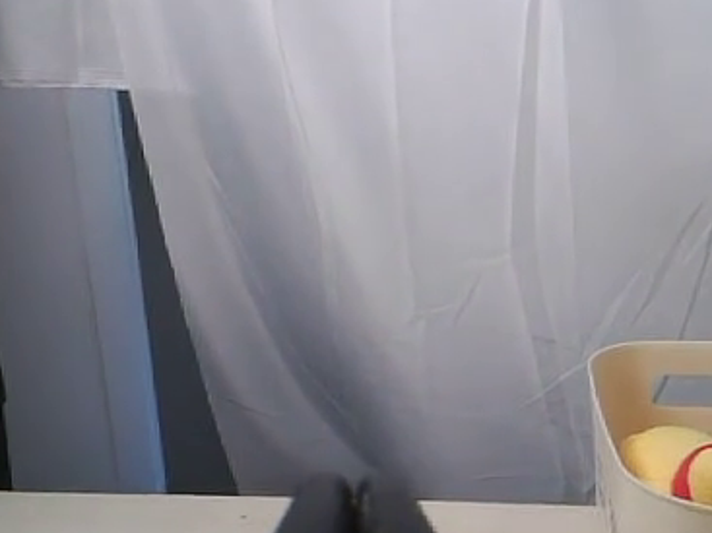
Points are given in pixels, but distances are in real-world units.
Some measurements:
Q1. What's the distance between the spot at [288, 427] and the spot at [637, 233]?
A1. 45.4 centimetres

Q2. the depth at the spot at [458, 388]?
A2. 93.7 centimetres

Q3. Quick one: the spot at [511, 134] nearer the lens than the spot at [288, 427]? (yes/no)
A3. yes

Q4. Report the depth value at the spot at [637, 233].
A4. 84.9 centimetres

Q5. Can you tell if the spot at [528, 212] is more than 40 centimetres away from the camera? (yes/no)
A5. yes

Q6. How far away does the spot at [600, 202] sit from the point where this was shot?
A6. 84.7 centimetres

